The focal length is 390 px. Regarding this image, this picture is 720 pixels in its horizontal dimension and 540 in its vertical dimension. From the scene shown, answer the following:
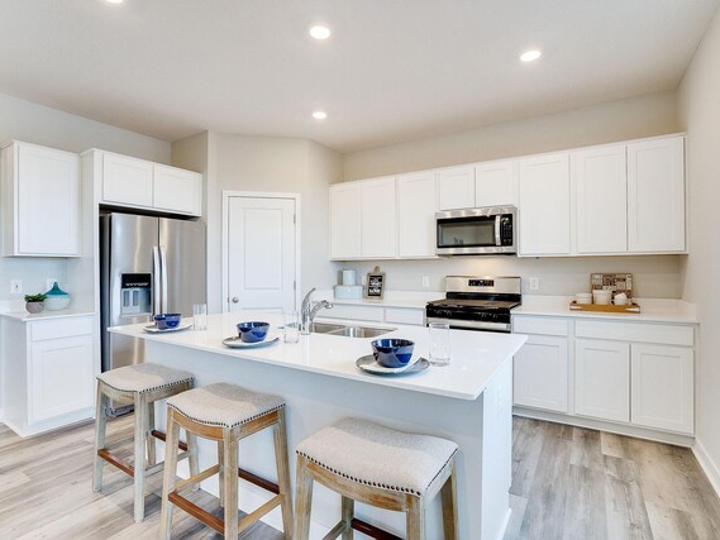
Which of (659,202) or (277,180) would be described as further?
(277,180)

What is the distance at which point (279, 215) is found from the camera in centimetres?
431

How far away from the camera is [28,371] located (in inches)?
117

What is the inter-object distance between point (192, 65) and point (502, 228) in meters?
2.85

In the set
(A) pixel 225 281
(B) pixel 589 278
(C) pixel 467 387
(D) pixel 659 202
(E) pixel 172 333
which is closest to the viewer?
(C) pixel 467 387

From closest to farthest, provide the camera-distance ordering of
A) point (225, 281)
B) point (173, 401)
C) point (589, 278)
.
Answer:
point (173, 401), point (589, 278), point (225, 281)

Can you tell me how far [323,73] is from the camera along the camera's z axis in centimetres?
293

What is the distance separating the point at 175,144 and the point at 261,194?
4.02ft

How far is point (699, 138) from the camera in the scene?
2.59 meters

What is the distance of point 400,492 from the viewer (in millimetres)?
1170

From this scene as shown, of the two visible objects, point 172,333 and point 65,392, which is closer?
point 172,333

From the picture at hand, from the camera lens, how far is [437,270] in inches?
169

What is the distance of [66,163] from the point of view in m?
3.37

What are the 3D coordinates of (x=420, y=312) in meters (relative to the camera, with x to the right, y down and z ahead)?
(0.60, 0.42, 3.79)

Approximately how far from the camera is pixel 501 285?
3.86 meters

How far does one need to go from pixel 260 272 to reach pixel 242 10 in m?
2.59

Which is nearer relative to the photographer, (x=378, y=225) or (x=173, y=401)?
(x=173, y=401)

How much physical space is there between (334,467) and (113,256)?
3.02 m

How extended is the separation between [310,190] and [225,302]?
5.12 feet

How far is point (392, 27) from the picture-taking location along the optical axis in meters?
2.36

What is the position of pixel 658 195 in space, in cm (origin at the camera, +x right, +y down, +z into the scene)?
(230, -57, 295)

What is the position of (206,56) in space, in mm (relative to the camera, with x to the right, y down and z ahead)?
(-1060, -1482, 2682)

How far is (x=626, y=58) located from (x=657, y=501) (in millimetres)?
2824
